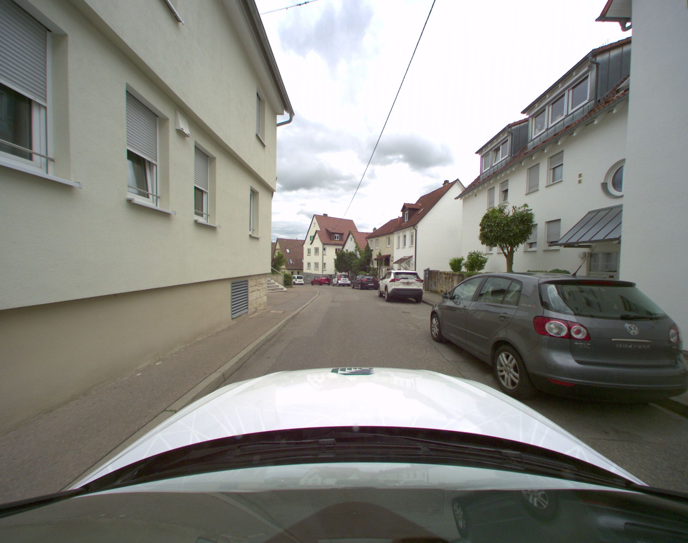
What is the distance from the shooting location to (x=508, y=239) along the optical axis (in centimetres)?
1031

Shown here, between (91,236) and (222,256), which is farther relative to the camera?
(222,256)

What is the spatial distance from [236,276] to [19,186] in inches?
182

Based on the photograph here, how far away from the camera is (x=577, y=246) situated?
29.9ft

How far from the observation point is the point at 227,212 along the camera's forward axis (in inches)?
243

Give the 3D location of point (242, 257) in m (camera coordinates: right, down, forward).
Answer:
(-2.91, -0.34, 7.07)

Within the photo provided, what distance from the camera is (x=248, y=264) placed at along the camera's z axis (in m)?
7.47

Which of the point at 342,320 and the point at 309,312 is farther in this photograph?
the point at 309,312

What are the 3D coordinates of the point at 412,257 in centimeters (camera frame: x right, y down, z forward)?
(599, -117, 2435)

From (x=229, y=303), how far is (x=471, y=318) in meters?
5.47

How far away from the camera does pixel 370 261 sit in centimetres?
3529

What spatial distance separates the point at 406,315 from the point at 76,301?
7.99m

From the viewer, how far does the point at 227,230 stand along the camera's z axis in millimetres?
6204

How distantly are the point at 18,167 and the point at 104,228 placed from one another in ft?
2.67

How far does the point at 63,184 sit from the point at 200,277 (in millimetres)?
2683

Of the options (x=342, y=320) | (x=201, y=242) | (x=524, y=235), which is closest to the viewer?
(x=201, y=242)

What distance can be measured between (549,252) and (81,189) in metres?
14.1

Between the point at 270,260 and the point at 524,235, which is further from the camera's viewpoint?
the point at 524,235

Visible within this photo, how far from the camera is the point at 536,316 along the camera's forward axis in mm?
2994

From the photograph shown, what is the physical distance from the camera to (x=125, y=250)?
130 inches

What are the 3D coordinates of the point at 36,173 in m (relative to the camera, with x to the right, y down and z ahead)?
(-3.06, -0.94, 2.52)

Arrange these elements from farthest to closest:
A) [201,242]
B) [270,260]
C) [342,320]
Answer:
[270,260] → [342,320] → [201,242]

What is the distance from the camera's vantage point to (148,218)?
369cm
